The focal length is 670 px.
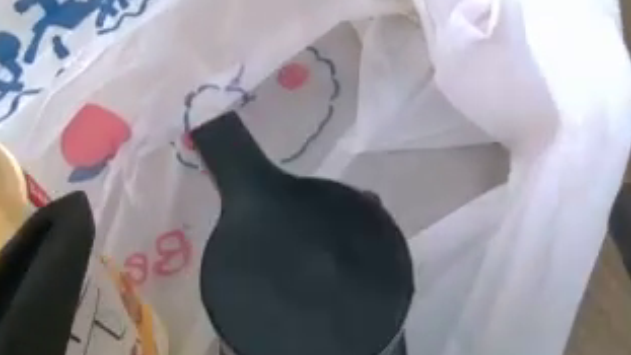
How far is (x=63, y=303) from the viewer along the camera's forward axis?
10.2 centimetres

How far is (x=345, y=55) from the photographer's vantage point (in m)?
0.275

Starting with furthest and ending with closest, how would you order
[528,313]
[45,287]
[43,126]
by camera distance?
[43,126]
[528,313]
[45,287]

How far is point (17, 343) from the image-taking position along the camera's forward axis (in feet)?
0.274

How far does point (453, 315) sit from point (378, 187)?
2.61 inches

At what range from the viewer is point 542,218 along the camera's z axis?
201 mm

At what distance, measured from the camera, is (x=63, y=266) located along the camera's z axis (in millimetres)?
104

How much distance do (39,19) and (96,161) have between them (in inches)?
2.30

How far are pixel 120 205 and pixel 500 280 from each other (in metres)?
0.136

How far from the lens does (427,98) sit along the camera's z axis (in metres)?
0.259

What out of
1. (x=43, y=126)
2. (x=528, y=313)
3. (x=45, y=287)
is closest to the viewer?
(x=45, y=287)

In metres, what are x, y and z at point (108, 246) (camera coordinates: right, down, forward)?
(-0.075, 0.025, 0.235)

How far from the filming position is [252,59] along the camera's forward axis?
10.41 inches

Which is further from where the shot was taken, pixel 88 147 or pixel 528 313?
pixel 88 147

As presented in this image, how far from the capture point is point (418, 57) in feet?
0.875

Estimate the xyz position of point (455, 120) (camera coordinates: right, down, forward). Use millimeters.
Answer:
(52, -21, 252)

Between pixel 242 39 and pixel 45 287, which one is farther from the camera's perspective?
pixel 242 39

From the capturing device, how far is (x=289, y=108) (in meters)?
0.267

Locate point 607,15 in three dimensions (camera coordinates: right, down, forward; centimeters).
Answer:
(9.0, -5.0, 21.2)

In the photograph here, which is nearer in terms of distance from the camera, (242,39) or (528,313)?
(528,313)

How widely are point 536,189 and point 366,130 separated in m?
0.079

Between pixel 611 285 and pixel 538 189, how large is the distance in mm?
68

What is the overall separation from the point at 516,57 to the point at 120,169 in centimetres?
14.4
